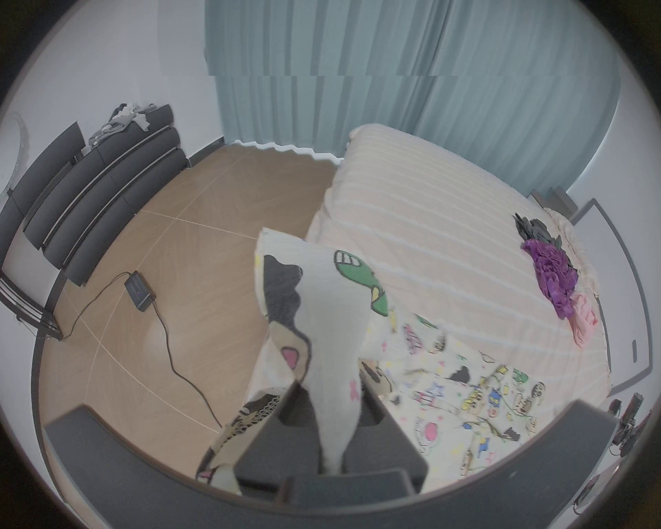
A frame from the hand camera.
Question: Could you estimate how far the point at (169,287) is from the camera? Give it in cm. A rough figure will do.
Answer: 62 cm

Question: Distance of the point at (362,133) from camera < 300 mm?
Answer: Nope

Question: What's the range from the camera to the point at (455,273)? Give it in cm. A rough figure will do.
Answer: 32 cm

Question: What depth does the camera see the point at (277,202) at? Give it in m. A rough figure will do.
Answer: 0.99 m

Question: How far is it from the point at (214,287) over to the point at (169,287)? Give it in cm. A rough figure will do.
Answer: 23 cm

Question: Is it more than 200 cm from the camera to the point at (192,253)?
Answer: Nope

